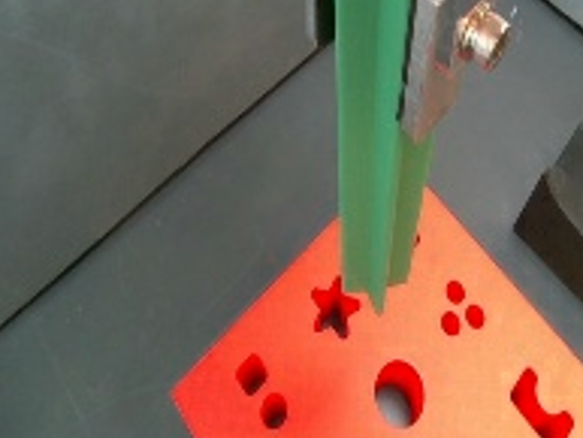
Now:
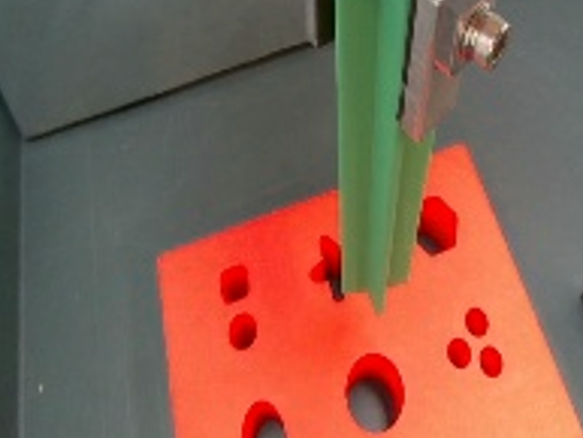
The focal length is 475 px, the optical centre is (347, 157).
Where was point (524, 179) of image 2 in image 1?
[444, 159]
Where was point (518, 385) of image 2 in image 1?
[499, 322]
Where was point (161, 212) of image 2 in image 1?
[143, 351]
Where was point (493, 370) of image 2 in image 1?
[478, 321]
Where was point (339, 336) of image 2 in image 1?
[356, 365]
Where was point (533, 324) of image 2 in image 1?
[494, 270]
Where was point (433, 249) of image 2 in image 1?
hidden
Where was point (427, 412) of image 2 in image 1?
[443, 383]
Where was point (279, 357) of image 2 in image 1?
[313, 413]
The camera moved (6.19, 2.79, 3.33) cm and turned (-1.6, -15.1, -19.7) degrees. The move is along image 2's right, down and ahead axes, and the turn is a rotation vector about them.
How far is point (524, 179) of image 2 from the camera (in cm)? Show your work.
In image 1: (444, 159)
Lens distortion: small
With the camera's turn undone = (444, 159) rotated by (1.6, 15.1, 19.7) degrees = (578, 204)
Disparity in x = 578 - 524 = 54 px
Pixels from centre = 578 - 347 = 231 px
Depth = (focal length * move right - pixels from centre * move ahead) / disparity = (475 * 6.19 - 231 * 3.33) / 54 = (2940.25 - 769.23) / 54 = 2171.02 / 54 = 40.2 cm
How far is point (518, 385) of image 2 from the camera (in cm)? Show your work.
In image 1: (499, 322)
Lens distortion: small, but non-square pixels can throw off triangulation
Depth: about 28.9 cm
